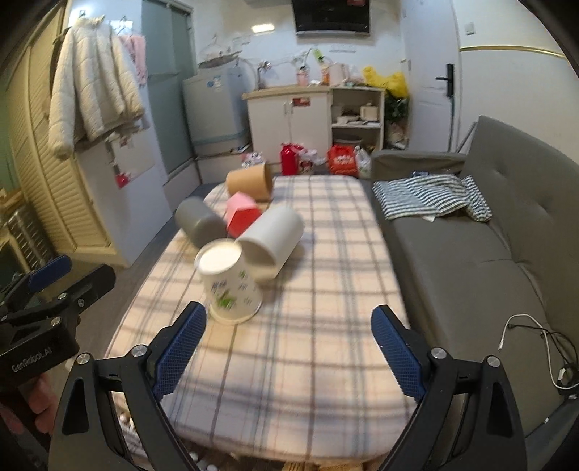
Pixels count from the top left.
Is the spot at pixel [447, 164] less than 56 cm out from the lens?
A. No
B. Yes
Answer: A. No
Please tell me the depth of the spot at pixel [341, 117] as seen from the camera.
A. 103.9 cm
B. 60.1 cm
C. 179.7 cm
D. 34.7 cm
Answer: C. 179.7 cm
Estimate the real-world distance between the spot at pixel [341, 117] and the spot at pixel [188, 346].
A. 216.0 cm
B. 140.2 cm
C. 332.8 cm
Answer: A. 216.0 cm
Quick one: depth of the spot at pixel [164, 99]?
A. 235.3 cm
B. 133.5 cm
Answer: B. 133.5 cm
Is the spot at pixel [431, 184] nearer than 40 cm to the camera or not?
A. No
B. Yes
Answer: A. No
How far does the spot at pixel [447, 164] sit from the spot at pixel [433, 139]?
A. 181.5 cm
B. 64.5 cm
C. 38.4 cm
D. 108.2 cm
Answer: B. 64.5 cm
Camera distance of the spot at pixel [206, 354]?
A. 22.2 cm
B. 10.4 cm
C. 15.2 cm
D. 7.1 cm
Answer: A. 22.2 cm
